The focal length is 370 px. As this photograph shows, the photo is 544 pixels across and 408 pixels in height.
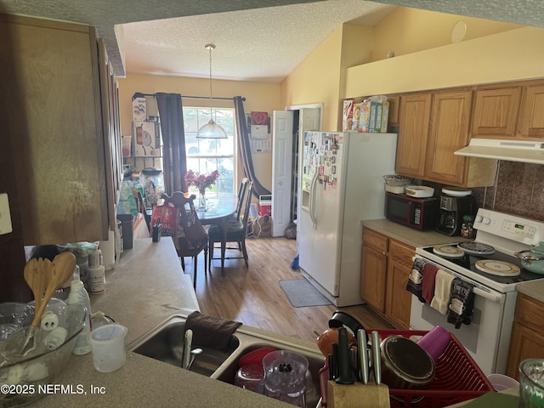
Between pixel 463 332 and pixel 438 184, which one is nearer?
pixel 463 332

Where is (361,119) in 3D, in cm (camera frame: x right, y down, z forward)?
(87, -82, 355)

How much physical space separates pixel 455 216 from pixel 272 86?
13.1 ft

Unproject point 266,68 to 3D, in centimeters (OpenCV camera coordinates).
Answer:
(-8, -195, 526)

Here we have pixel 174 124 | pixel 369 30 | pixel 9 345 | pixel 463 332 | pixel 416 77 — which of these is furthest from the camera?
pixel 174 124

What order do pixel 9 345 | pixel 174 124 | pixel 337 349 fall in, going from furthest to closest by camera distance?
pixel 174 124, pixel 9 345, pixel 337 349

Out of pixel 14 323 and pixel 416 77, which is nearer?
pixel 14 323

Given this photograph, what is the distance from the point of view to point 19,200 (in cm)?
115

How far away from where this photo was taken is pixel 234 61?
4.89m

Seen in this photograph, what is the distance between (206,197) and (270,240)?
52.7 inches

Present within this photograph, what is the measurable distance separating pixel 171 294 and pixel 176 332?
0.38 m

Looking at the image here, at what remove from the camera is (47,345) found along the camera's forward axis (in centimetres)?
93

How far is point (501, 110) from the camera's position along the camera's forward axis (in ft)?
7.79

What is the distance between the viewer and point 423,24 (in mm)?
3379

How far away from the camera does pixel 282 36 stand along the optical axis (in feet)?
13.7

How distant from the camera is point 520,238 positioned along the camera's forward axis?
248 cm

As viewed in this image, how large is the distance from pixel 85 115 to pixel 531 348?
2428mm

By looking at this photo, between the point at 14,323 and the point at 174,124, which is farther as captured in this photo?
the point at 174,124

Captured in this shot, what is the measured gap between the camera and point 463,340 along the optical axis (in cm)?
237

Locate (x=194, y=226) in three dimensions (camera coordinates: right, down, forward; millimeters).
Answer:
(-811, 235, 3811)

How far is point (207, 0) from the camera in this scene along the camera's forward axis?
39.9 inches

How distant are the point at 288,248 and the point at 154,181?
2254 mm

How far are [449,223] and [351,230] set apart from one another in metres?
0.86
